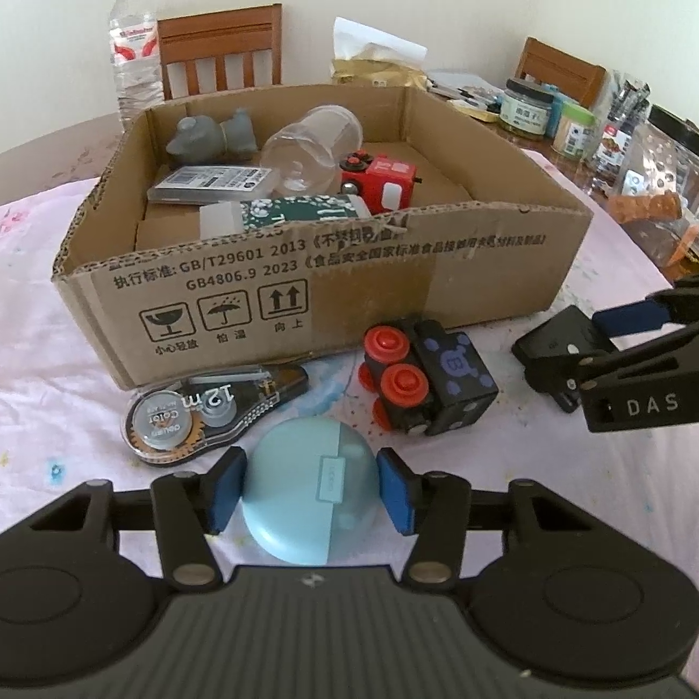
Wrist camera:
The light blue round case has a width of 0.047 m.
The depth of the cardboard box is 0.155 m.
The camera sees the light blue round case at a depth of 0.127 m.
